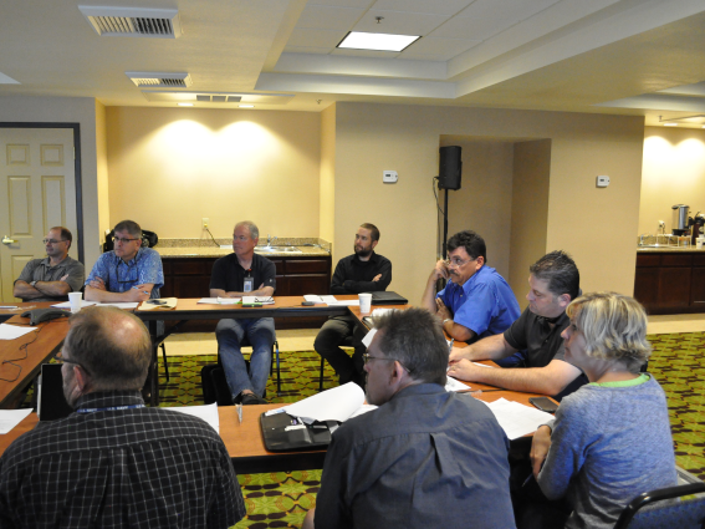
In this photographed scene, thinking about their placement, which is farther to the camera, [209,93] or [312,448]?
[209,93]

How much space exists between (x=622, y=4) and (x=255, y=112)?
13.9 feet

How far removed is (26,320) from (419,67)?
13.0ft

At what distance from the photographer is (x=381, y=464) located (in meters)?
1.26

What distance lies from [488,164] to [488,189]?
314mm

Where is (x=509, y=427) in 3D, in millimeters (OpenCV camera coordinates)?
(541, 563, 2031)

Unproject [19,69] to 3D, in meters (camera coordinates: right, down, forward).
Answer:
(-2.56, -1.50, 4.47)

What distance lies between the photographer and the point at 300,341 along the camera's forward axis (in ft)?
19.4

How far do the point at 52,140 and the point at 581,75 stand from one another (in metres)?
4.97

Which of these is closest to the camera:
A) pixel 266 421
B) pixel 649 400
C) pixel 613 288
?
pixel 649 400

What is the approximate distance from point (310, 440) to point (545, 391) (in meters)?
1.02

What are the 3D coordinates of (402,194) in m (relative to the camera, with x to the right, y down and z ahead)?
(0.54, -0.76, 6.42)

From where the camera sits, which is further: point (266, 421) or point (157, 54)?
point (157, 54)

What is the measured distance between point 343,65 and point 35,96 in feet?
10.1

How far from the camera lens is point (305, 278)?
633 centimetres

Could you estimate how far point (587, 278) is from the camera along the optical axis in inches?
274

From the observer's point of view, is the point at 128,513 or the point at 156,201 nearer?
the point at 128,513

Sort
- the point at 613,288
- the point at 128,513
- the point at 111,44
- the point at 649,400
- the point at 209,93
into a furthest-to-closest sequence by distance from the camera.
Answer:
the point at 613,288
the point at 209,93
the point at 111,44
the point at 649,400
the point at 128,513

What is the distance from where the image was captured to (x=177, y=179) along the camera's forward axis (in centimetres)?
660

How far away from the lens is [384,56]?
5387 mm

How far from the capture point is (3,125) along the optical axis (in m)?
5.74

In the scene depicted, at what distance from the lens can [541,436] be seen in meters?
1.88

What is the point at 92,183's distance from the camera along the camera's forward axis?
5.92 metres
